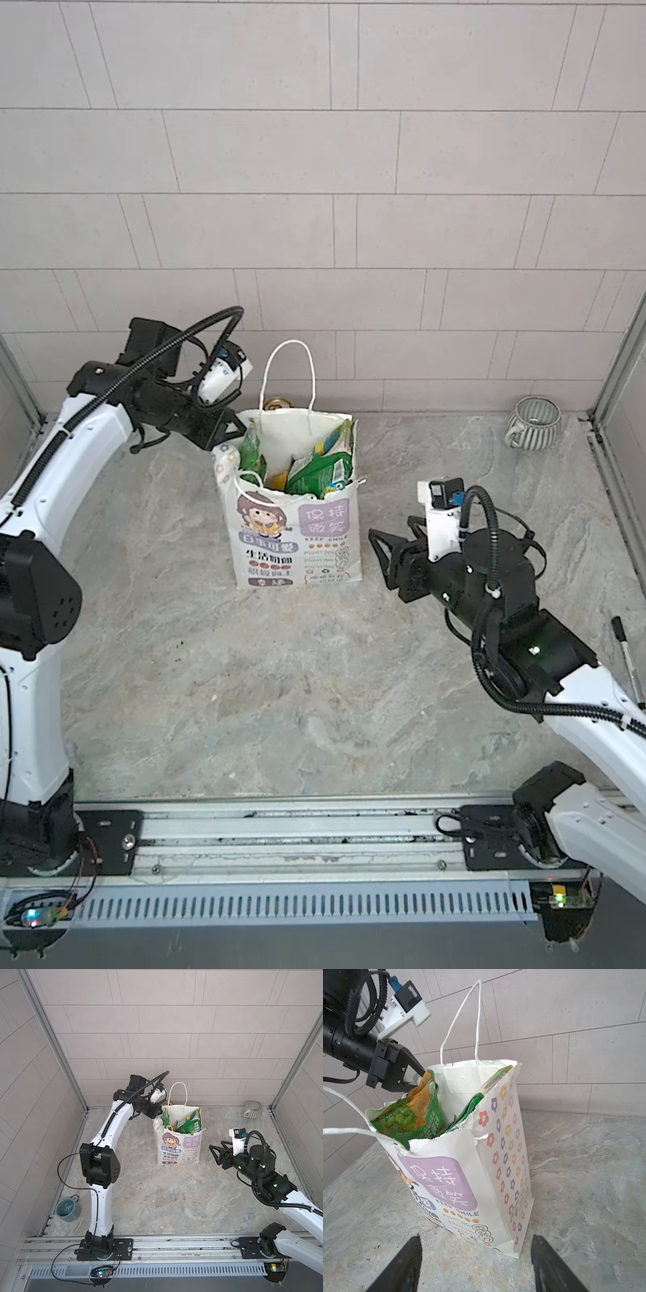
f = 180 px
The left/right gap between the gripper fingers and the green packet located at (x=408, y=1113) measures 9.2 centimeters to the left.
Ignoring sideways offset, the green packet located at (x=408, y=1113) is ahead of the fingertips along the gripper's axis by 18.5 centimeters.
